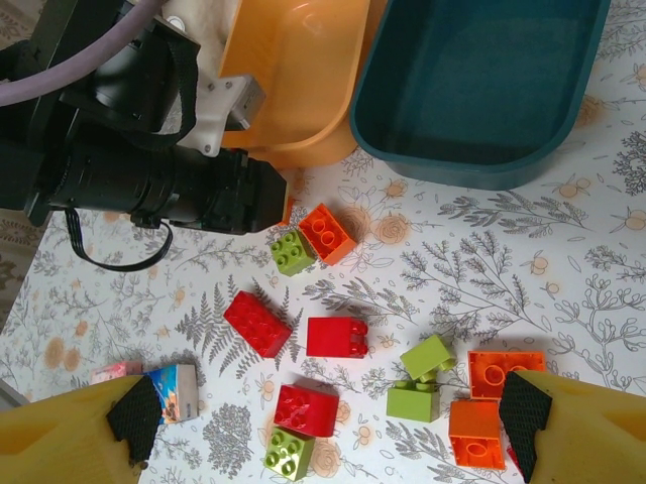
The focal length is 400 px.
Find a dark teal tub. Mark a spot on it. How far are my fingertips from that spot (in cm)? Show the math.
Where the fingertips would meet: pixel (331, 391), depth ≈ 9.3 cm
Dark teal tub: pixel (485, 81), depth ≈ 34.8 cm
Ahead = object depth - fingertip depth = 34.8 - 9.3 = 25.5 cm
Right of the fingertips ≈ 14.0 cm
Down from the fingertips ≈ -17.9 cm
Distance = sqrt(ahead^2 + right^2 + down^2) = sqrt(25.5^2 + 14.0^2 + (-17.9)^2) = 34.2 cm
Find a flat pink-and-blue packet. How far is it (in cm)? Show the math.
Position in the image: (177, 391)
Edges: (169, 366), (181, 421)
Span in pixels = sqrt((181 - 169)^2 + (421 - 366)^2) = 56 px
Physical span ≈ 5.2 cm
Distance = focal length * physical span / span in pixels = 400 * 5.2 / 56 = 37.1 cm
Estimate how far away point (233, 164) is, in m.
0.291
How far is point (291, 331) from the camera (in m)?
0.363
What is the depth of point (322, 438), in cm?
32.6
